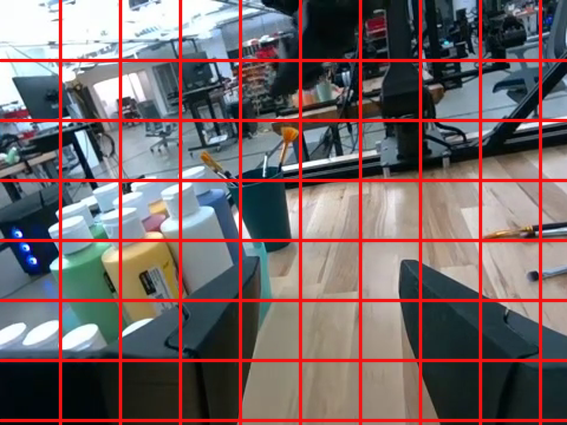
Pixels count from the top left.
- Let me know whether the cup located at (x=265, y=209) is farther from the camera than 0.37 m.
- Yes
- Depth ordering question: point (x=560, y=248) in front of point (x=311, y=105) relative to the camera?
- Yes
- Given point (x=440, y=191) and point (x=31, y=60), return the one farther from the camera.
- Point (x=31, y=60)
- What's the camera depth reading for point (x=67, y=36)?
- 3.985 m
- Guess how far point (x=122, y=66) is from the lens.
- 4.219 m
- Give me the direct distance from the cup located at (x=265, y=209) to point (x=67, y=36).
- 4.495 m
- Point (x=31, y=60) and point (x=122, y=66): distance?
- 0.824 m
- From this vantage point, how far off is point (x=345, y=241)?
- 0.459 m
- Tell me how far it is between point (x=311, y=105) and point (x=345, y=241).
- 0.975 m
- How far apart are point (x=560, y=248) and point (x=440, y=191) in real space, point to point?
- 0.187 m
